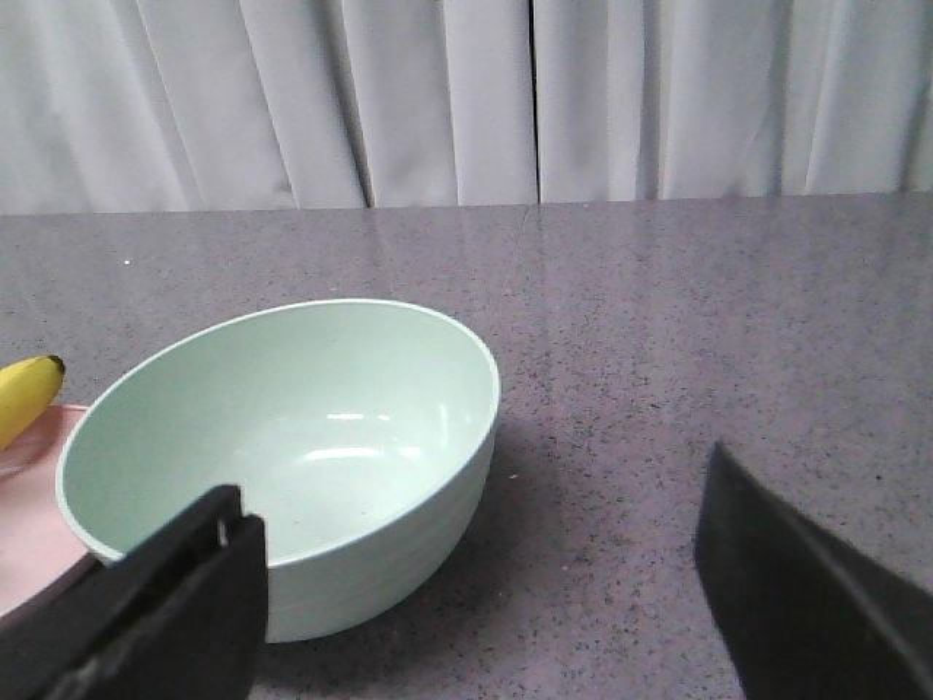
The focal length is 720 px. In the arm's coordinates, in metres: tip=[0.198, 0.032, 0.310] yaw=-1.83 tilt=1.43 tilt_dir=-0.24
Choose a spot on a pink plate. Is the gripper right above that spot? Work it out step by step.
Pink plate: at (44, 557)
Spot straight below the gripper: below the image
Offset right in the image ≈ -0.257 m
Offset up in the image ≈ 0.199 m
Image right, in the arm's axes = (cos(yaw), sin(yaw)) = (cos(-1.83), sin(-1.83)) = (-0.256, -0.967)
Image up, in the arm's axes = (-sin(yaw), cos(yaw)) = (0.967, -0.256)
Move = offset right · image right + offset up · image up = -0.257 · (-0.256, -0.967) + 0.199 · (0.967, -0.256) = (0.258, 0.198) m
New position = tip + move = (0.198, 0.032) + (0.258, 0.198) = (0.456, 0.230) m
Distance to move = √(0.258² + 0.198²) = 0.325 m
Lined up (within 0.02 m)? 0.325 ≥ 0.02, so no
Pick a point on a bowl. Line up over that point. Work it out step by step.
Bowl: at (347, 411)
Spot straight below the gripper: below the image
Offset right in the image ≈ -0.095 m
Offset up in the image ≈ 0.271 m
Image right, in the arm's axes = (cos(yaw), sin(yaw)) = (cos(-1.83), sin(-1.83)) = (-0.256, -0.967)
Image up, in the arm's axes = (-sin(yaw), cos(yaw)) = (0.967, -0.256)
Move = offset right · image right + offset up · image up = -0.095 · (-0.256, -0.967) + 0.271 · (0.967, -0.256) = (0.286, 0.022) m
New position = tip + move = (0.198, 0.032) + (0.286, 0.022) = (0.484, 0.054) m
Distance to move = √(0.286² + 0.022²) = 0.287 m
Already lined up (within 0.02 m)? 0.287 ≥ 0.02, so no
